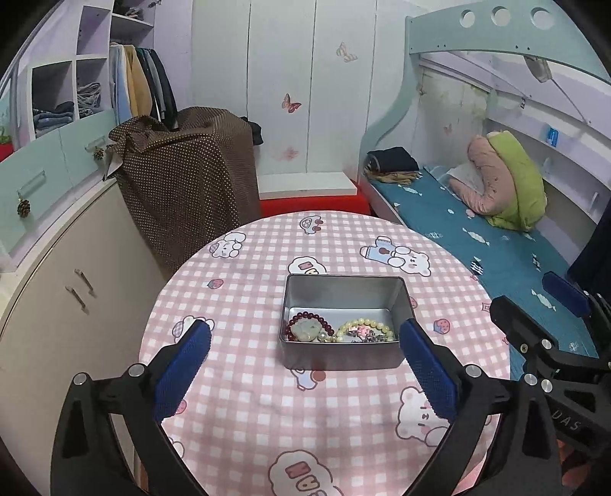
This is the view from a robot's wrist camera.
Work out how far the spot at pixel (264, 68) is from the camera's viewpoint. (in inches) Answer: 43.7 inches
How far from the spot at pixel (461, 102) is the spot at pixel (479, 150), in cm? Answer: 57.1 centimeters
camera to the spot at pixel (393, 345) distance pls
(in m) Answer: 0.216 meters
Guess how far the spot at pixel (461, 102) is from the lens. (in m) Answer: 1.279 meters
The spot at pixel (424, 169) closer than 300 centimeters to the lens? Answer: yes
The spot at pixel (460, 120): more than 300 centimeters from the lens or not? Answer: no
